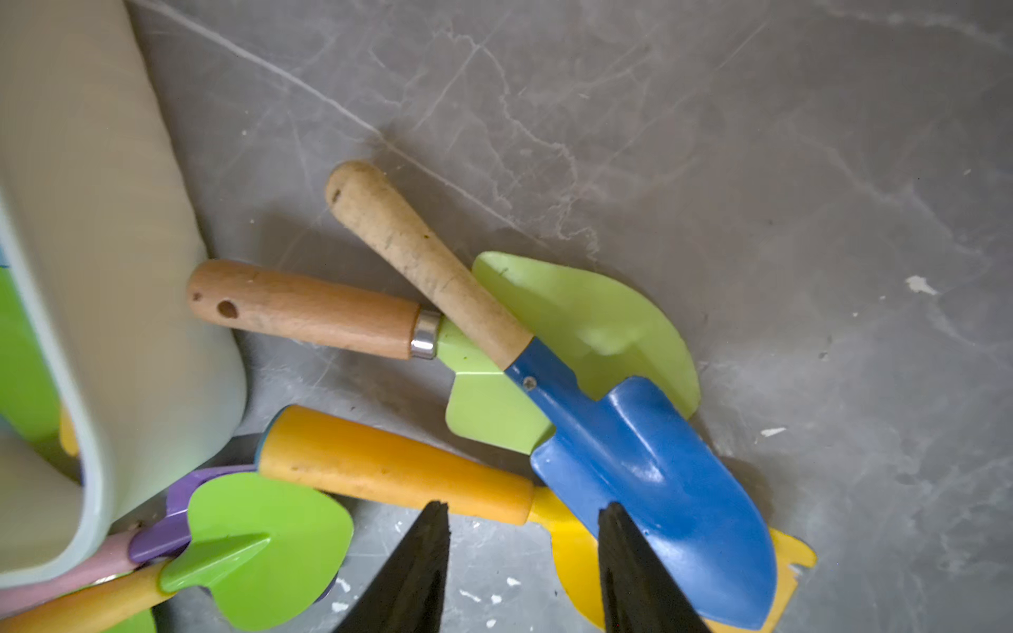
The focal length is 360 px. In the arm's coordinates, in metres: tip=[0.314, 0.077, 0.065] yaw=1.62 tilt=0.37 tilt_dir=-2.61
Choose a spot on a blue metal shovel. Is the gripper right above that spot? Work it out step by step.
Blue metal shovel: at (646, 455)
Where the gripper would land: (537, 430)
Error right in the picture ≈ 0.040 m
Error up in the picture ≈ 0.001 m
Picture right, in the arm's axes = (cos(yaw), sin(yaw)) = (cos(1.62), sin(1.62)) = (-0.049, 0.999)
Picture up, in the arm's axes = (-sin(yaw), cos(yaw)) = (-0.999, -0.049)
Move = error right · picture right + error up · picture up = 0.040 · (-0.049, 0.999) + 0.001 · (-0.999, -0.049) = (-0.003, 0.040) m
Goal = tip + move = (0.314, 0.077) + (-0.003, 0.040) = (0.311, 0.117) m
Length of the move = √((-0.003)² + 0.040²) = 0.040 m
Lined up (within 0.02 m)? 0.040 ≥ 0.02, so no
